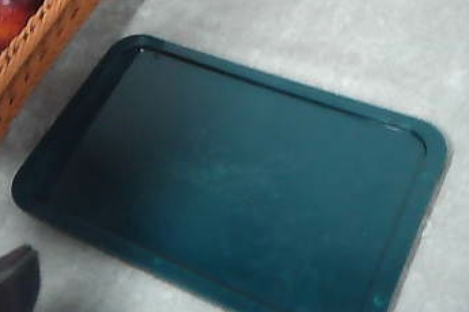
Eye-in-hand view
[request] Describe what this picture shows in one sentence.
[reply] An empty dark teal tray with rounded corners lies on a pale grey surface, with part of a woven basket holding something reddish at the top left and a dark object at the lower left edge.
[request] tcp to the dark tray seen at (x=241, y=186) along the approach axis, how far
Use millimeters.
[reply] Roughly 256 mm.
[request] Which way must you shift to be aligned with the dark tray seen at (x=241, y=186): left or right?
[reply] Left.
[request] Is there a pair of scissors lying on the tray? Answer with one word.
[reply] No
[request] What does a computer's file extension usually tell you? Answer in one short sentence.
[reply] It usually tells you what type of file it is.
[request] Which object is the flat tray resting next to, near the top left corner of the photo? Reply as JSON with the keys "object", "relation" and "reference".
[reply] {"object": "tray", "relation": "next to", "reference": "woven basket"}
